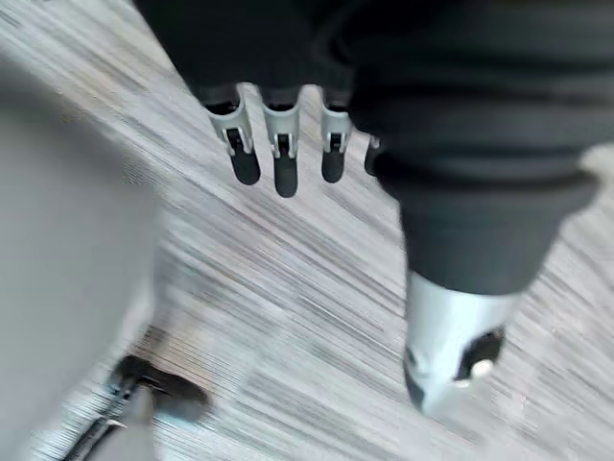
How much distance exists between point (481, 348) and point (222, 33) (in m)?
0.094

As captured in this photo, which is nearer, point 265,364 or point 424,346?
point 424,346

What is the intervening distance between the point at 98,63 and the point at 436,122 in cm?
61.3

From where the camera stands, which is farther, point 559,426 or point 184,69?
point 559,426

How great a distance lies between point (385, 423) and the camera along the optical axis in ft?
1.977

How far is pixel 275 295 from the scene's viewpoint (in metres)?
0.541

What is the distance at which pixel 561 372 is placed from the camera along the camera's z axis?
78.4 centimetres

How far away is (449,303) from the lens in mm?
68

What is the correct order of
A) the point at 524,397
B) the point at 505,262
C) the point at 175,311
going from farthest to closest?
the point at 524,397, the point at 175,311, the point at 505,262

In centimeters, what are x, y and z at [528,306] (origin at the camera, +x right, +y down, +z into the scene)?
(55.1, 17.8, 75.3)

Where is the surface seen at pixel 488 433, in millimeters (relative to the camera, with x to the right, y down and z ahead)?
(412, 464, 688)

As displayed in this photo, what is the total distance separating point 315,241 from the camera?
0.561 meters

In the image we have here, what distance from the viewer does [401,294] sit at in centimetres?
62.3

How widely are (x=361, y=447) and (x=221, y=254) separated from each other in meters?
0.475

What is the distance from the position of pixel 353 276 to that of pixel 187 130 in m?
0.404

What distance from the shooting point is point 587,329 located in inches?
32.74

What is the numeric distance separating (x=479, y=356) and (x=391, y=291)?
0.559 metres

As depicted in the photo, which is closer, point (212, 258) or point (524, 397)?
point (212, 258)

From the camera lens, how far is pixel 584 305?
2.732 ft

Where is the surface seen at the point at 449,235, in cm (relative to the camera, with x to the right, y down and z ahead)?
(2.8, -0.1, 6.1)

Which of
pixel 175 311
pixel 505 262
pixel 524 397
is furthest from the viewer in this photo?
pixel 524 397

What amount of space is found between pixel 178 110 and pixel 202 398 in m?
0.498

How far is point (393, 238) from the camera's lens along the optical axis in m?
0.621
